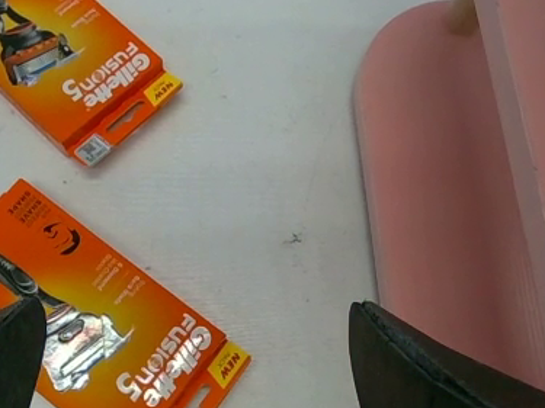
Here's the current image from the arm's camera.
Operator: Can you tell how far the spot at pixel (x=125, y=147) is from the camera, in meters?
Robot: 0.416 m
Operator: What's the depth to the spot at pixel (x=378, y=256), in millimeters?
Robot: 399 mm
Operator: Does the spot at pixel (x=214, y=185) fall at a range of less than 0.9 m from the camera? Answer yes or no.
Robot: Yes
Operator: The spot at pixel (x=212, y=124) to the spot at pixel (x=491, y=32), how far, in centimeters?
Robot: 22.0 cm
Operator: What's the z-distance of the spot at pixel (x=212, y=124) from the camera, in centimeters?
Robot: 43.5 cm
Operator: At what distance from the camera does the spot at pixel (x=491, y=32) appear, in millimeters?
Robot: 268 mm
